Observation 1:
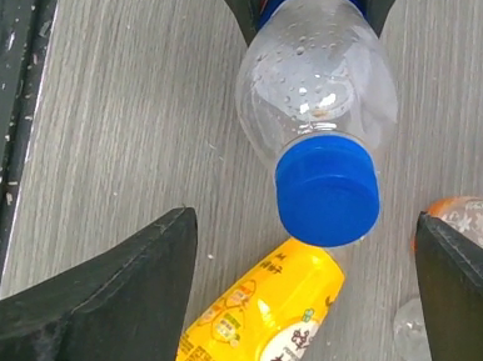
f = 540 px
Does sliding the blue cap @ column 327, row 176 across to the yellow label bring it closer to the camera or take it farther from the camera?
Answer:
farther
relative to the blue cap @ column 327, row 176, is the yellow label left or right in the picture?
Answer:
left
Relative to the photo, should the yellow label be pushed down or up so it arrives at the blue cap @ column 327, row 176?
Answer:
up
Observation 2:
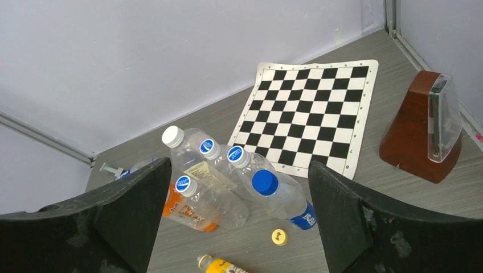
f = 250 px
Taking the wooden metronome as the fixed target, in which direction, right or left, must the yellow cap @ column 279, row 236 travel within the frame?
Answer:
right
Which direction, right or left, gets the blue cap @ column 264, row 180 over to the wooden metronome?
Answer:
right
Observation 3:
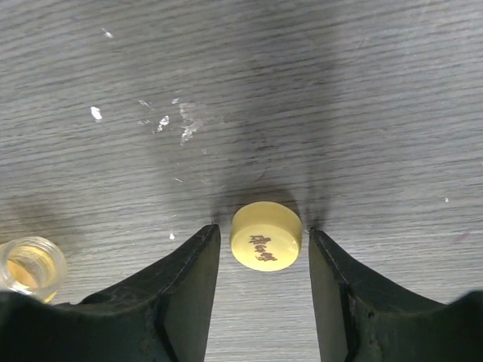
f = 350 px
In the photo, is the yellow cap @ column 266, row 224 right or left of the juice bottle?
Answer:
right
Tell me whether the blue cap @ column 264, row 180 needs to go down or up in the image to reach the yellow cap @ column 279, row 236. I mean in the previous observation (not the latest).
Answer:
down
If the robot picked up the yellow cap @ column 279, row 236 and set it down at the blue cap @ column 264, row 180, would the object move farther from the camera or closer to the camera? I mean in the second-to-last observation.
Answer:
closer
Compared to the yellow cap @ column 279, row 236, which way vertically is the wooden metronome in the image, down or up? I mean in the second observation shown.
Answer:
up
